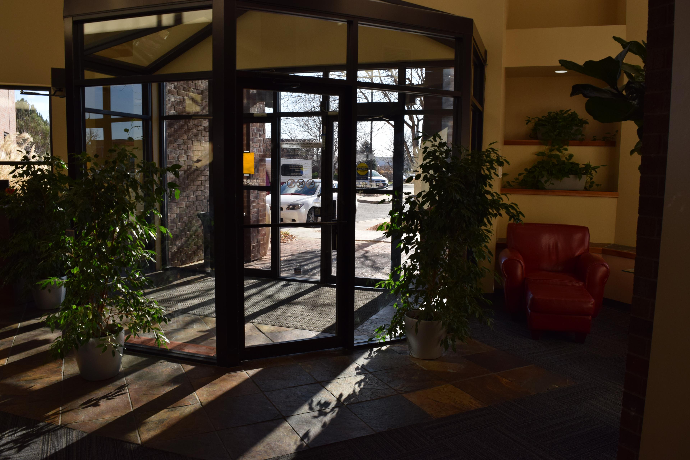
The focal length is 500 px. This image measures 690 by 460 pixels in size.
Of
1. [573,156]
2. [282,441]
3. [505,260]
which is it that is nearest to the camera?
[282,441]

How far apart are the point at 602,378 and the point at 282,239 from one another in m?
2.60

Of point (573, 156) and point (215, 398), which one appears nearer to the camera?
point (215, 398)

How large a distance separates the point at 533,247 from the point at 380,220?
2033mm

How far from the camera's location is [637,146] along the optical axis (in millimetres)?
1876

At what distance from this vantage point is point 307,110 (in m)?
3.79

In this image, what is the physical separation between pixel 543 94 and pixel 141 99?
4.86m

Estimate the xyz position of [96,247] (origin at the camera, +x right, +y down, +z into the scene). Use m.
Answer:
(-1.60, 0.11, 3.20)

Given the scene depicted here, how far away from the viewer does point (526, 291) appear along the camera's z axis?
462 cm

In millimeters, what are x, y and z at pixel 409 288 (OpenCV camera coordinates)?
(524, 474, 4020)

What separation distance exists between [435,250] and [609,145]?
11.9 ft

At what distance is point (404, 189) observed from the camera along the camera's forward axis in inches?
165

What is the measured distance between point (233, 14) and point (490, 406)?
3.13 m

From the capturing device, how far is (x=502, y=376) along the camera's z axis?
3.64 meters

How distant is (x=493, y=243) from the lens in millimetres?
5742

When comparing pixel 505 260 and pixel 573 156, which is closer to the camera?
pixel 505 260

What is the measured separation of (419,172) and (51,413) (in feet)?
10.1

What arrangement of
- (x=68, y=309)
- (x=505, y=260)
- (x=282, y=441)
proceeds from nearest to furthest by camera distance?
1. (x=282, y=441)
2. (x=68, y=309)
3. (x=505, y=260)

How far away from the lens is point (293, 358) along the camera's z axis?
12.7 feet

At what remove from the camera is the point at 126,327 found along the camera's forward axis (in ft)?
13.1

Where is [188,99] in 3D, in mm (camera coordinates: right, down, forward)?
(-1140, -954, 3627)

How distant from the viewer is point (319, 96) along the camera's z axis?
3803 mm
